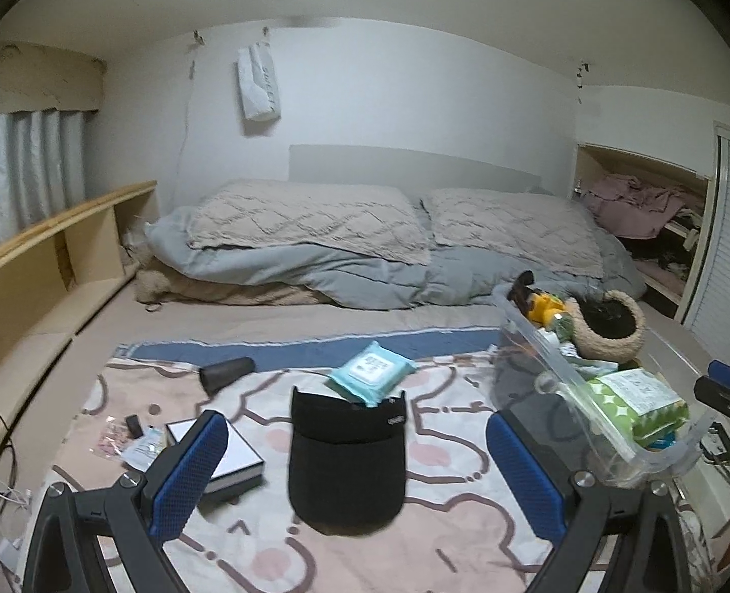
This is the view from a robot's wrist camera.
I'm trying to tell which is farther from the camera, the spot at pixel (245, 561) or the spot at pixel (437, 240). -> spot at pixel (437, 240)
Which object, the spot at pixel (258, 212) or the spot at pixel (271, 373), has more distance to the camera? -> spot at pixel (258, 212)
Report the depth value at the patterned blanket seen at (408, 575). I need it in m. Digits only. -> 0.230
